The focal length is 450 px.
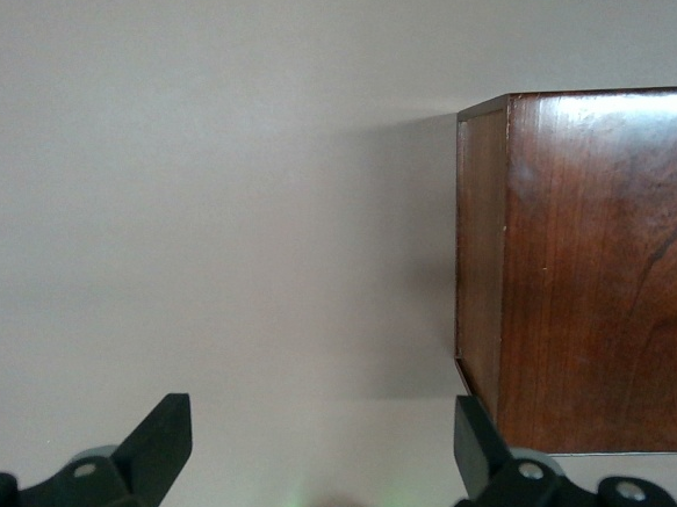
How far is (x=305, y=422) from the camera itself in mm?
679

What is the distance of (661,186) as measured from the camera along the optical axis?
372 mm

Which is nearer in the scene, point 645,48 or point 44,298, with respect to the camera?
point 645,48

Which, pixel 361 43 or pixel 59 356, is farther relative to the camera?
pixel 59 356

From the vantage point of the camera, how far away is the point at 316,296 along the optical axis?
634 millimetres

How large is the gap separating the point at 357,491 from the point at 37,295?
1.836 feet

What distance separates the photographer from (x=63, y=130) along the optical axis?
60.3 cm

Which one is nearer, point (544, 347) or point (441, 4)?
point (544, 347)

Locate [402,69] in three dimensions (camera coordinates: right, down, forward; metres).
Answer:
(0.081, -0.232, 0.560)

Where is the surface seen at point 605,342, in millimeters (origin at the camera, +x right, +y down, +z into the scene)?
(246, 82, 406)

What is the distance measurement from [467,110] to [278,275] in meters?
0.326

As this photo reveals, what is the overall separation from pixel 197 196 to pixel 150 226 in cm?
8.1

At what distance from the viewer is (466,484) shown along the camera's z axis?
0.462 ft

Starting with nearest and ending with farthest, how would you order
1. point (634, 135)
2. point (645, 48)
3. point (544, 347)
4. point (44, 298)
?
point (634, 135) → point (544, 347) → point (645, 48) → point (44, 298)

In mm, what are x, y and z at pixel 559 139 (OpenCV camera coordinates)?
(185, -95, 369)

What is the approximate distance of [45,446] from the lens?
0.710m

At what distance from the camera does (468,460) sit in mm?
135

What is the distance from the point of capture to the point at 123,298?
25.60 inches

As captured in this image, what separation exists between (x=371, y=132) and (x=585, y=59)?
28.1 cm

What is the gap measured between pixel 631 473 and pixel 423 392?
346 millimetres

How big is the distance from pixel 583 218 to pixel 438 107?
0.258 m

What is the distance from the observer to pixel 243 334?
652mm

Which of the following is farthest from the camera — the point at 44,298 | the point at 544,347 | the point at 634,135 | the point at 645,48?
the point at 44,298
